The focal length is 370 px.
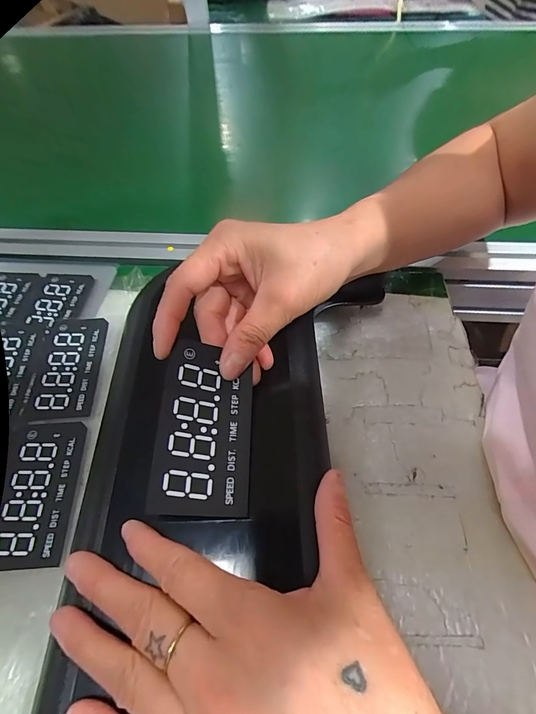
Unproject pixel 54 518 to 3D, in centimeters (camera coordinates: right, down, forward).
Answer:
(-13.5, 10.2, 23.1)

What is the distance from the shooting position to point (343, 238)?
21.8cm

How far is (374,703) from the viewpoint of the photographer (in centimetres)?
12.0

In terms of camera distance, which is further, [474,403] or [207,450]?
[474,403]

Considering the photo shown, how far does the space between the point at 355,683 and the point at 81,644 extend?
0.108m

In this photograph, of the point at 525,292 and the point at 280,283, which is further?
the point at 525,292

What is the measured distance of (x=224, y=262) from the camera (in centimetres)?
20.4

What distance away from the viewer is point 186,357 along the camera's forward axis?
207 millimetres

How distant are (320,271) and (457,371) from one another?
156 millimetres

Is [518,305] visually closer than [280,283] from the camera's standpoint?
No

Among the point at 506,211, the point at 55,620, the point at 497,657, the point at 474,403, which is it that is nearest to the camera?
the point at 55,620

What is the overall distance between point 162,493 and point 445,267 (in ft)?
1.082

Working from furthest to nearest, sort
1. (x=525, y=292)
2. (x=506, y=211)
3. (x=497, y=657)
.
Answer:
(x=525, y=292), (x=506, y=211), (x=497, y=657)

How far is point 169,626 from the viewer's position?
0.143 meters

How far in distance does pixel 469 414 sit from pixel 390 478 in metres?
0.080

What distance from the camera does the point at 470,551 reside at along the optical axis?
218 mm

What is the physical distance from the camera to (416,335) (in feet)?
1.008

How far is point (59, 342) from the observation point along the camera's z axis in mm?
304

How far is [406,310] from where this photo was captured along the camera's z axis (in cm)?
32.5

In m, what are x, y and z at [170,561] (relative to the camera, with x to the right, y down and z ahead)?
(-0.042, 0.088, 0.158)

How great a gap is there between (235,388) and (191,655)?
0.121m

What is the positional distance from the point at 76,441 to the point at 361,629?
0.700 ft

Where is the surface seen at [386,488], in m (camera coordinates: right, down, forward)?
(0.077, 0.086, 0.239)
